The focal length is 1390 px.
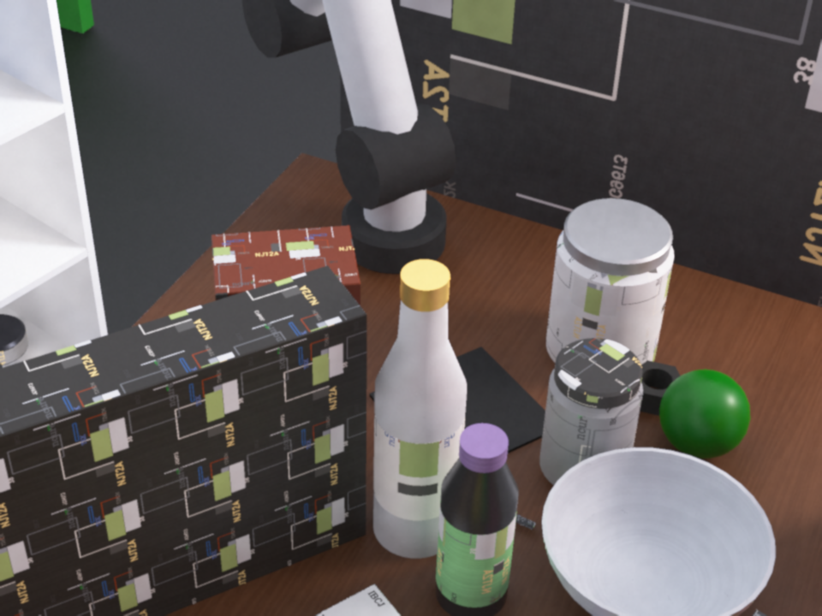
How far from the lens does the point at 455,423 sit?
899 millimetres

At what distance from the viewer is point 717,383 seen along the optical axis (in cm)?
101.7

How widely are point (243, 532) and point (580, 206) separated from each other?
1.216 ft

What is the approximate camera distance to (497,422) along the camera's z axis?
107.0cm

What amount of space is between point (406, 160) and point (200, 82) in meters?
1.596

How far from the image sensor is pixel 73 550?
2.776ft

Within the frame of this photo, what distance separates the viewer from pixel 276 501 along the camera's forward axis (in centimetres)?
91.4

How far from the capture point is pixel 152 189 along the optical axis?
2.390 m

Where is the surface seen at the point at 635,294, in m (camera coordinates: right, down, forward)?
(0.169, -0.010, 1.045)

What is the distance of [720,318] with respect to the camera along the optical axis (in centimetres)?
117.6

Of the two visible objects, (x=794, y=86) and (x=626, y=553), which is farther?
(x=794, y=86)

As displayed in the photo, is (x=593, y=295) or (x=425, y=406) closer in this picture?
(x=425, y=406)

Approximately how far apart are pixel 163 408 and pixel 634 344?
1.370ft

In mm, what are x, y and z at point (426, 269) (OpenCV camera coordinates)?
(10, -24, 848)

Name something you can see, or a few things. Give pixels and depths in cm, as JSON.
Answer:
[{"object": "ball", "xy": [705, 413], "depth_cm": 100.7}, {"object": "bottle", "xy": [476, 525], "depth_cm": 86.8}]

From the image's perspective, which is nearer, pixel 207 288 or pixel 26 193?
pixel 207 288

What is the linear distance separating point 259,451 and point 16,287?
3.371ft

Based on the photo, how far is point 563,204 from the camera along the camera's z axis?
4.522 ft
